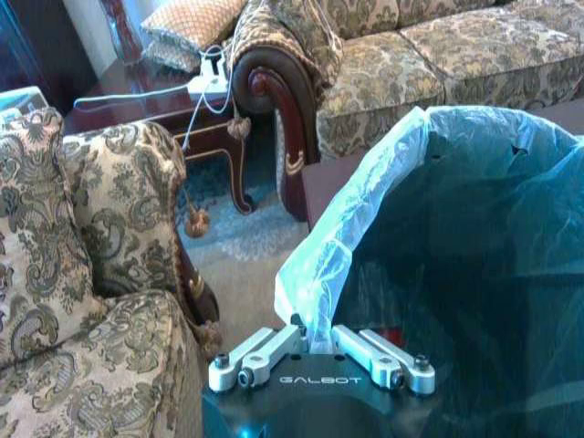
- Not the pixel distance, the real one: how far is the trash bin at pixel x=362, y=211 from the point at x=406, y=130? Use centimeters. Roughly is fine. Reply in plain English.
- Straight-line distance, the trash bin at pixel x=362, y=211 to the point at x=406, y=130: 6 centimeters.
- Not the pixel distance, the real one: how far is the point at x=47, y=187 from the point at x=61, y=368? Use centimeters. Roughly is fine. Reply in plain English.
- Straight-line distance, the point at x=47, y=187 to the point at x=61, y=368: 29 centimeters.
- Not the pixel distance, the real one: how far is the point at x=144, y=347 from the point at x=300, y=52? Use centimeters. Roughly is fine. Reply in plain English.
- Straight-line distance, the point at x=144, y=347 to the point at x=300, y=52: 93 centimeters.
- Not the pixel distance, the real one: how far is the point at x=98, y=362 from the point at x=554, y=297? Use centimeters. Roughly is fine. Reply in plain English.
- Straight-line distance, the point at x=98, y=362 to the point at x=554, y=297: 76 centimeters.
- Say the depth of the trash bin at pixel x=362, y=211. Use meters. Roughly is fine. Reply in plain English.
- In this image, the depth of the trash bin at pixel x=362, y=211 is roughly 0.17 meters.
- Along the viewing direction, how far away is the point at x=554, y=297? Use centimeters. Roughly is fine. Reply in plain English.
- From the viewpoint of this photo, the point at x=554, y=297 is 24 centimeters away.
